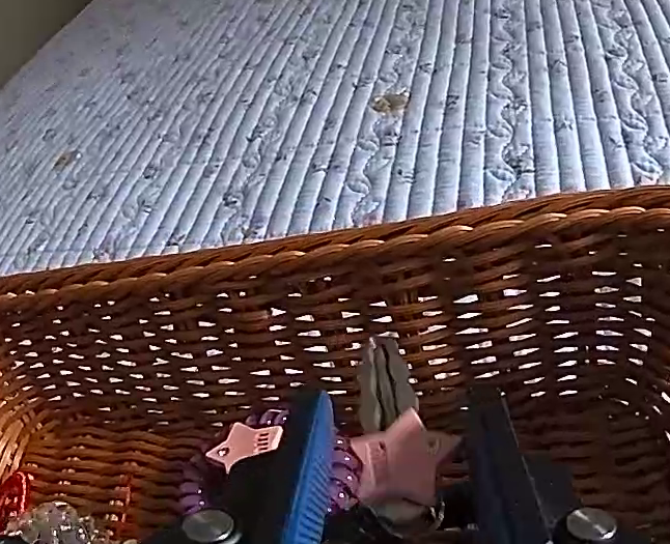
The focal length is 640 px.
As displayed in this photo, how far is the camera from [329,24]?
1.399 ft

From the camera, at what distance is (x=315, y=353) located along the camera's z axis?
0.616ft

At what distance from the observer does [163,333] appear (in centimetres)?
19.9

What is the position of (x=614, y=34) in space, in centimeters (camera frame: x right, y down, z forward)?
(15.9, -13.7, 32.3)

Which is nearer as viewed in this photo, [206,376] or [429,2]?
[206,376]

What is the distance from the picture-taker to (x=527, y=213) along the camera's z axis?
6.27 inches

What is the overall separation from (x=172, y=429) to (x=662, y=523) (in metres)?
0.160

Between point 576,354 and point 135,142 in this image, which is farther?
point 135,142

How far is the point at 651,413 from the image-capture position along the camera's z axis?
0.166 metres

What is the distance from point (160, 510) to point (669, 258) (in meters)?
0.169

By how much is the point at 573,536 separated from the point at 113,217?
30.9 centimetres

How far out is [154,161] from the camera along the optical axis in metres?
0.366

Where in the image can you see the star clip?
[403, 455]

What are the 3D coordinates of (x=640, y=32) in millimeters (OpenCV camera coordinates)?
(174, -138, 318)

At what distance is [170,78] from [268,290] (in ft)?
1.038

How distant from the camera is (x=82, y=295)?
7.76 inches

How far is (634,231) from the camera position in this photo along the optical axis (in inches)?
5.85

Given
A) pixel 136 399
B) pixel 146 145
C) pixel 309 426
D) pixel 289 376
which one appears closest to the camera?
pixel 309 426
